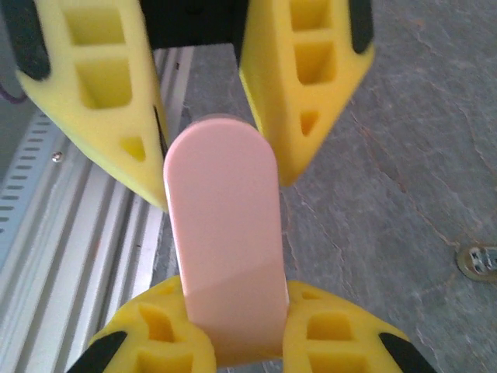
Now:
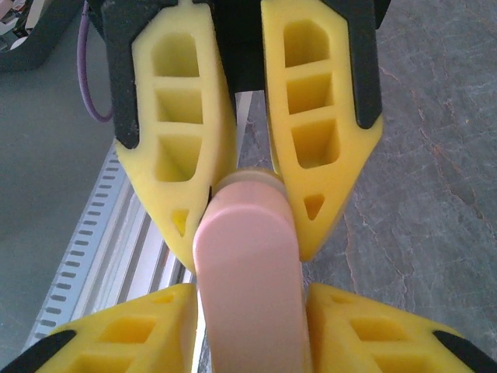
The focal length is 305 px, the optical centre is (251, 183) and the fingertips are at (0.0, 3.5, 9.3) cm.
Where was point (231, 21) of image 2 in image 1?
out of view
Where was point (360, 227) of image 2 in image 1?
[299, 206]
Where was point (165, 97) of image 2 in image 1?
[75, 19]
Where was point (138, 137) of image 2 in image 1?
[49, 66]
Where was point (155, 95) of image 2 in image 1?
[63, 15]
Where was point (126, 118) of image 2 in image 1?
[29, 44]
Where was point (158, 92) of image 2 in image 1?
[65, 12]
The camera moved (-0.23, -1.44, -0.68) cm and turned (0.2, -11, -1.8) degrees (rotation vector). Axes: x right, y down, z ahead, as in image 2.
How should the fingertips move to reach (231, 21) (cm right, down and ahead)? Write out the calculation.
Match in image 1: out of view, so can't triangulate
Depth ≈ 10.0 cm
Right of the camera = (x - centre x) · depth / focal length = (231 - 251) · 10.0 / 305 = -0.7 cm
Down from the camera = (y - centre y) · depth / focal length = (21 - 183) · 10.0 / 305 = -5.3 cm
Offset = (right, down, depth) - fingertips = (-0.7, -5.3, 10.0) - (0.0, 3.5, 9.3) = (-0.7, -8.8, 0.7) cm
Between the fingers? no
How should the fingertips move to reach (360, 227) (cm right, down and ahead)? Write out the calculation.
Match in image 1: (299, 206)
Lens distortion: small
With the camera's turn undone = (299, 206) rotated by (-0.2, 11, 1.8) degrees = (361, 211)
Shift in y = 211 - 227 = -16 px
Pixels from centre = 211 - 183 = 28 px
Depth = (focal length · move down - pixels from centre · move ahead) / shift = (305 · (-1.44) - 28 · (-0.68)) / (-16) = (-439.2 - (-19.04)) / (-16) = -420.16 / (-16) = 26.3 cm
Right of the camera = (x - centre x) · depth / focal length = (360 - 251) · 26.3 / 305 = 9.4 cm
Down from the camera = (y - centre y) · depth / focal length = (227 - 183) · 26.3 / 305 = 3.8 cm
Offset = (right, down, depth) - fingertips = (9.4, 3.8, 26.3) - (0.0, 3.5, 9.3) = (9.4, 0.3, 17.0) cm
Between the fingers? no
